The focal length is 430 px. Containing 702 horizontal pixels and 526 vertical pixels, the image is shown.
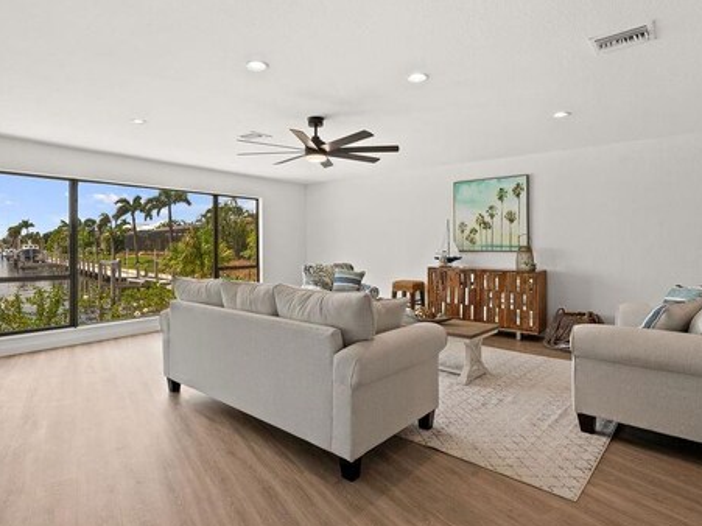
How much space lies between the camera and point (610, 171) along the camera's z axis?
5.31 metres

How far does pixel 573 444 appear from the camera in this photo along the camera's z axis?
109 inches

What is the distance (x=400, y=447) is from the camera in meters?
2.70

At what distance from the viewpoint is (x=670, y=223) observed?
5022mm

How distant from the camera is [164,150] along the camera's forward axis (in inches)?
200

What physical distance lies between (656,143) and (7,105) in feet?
21.6

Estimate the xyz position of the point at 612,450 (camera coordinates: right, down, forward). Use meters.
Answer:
(1.55, 1.11, 2.73)

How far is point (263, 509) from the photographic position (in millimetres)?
2036

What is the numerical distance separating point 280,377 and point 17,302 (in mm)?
4098

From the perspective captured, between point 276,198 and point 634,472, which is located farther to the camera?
point 276,198

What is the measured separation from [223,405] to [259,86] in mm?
2481

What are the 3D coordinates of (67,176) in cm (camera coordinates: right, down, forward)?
(-349, -106, 493)

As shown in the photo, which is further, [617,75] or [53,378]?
[53,378]

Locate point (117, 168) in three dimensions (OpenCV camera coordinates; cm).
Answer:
(-311, -125, 537)

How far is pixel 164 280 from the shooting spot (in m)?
6.25

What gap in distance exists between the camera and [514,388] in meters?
3.76

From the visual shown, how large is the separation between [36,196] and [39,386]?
8.33 feet

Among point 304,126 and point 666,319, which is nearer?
point 666,319

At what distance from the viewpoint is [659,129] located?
464 centimetres

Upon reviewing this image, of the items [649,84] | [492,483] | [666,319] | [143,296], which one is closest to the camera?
[492,483]

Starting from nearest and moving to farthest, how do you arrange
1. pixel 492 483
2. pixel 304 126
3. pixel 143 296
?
1. pixel 492 483
2. pixel 304 126
3. pixel 143 296

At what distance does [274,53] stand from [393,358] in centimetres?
200

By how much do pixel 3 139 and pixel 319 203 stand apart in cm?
489
